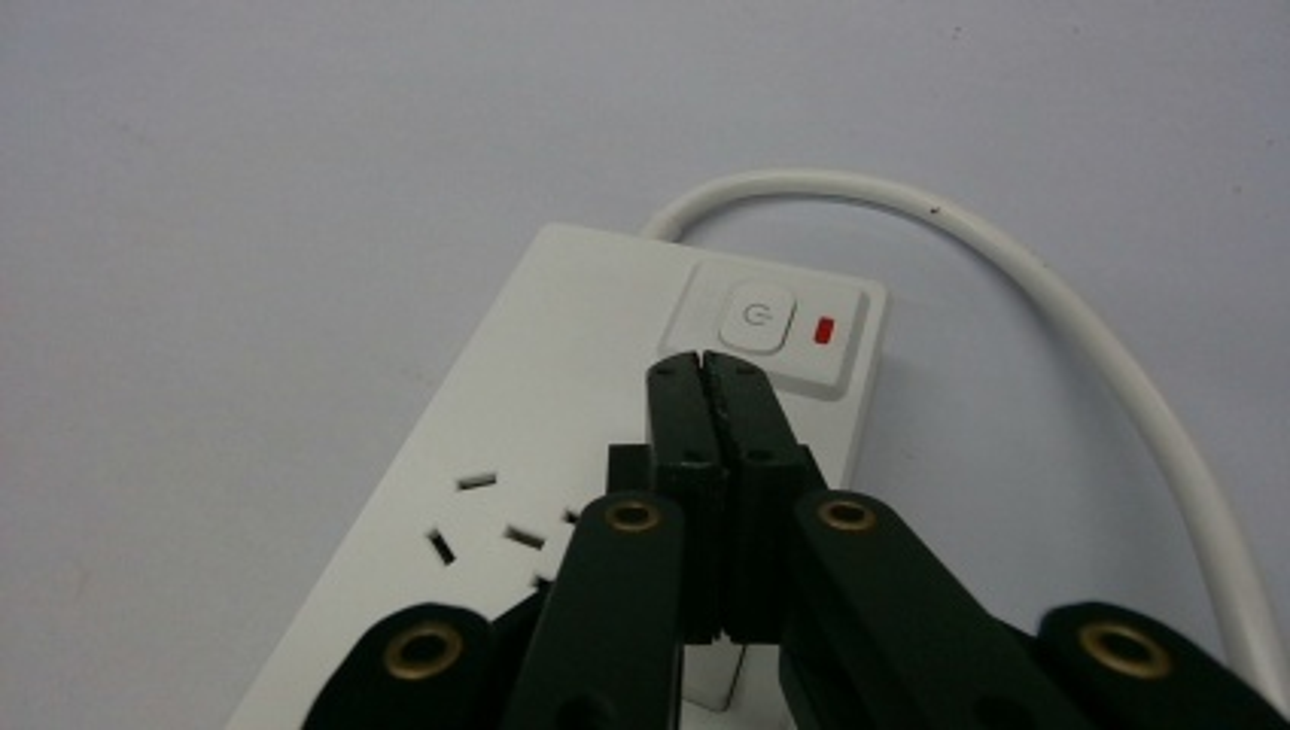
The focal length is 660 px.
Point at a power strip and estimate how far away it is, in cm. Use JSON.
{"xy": [616, 299], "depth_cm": 14.8}
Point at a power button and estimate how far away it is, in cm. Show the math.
Position in the image: (759, 311)
Edges: (729, 307), (786, 326)
Span in the image = sqrt((786 - 729)^2 + (326 - 307)^2) = 60 px
True span ≈ 1.3 cm
Distance from the camera = focal length * true span / span in the image = 660 * 1.3 / 60 = 14.3 cm
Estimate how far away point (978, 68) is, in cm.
21.6
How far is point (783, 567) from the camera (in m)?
0.07
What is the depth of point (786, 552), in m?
0.07
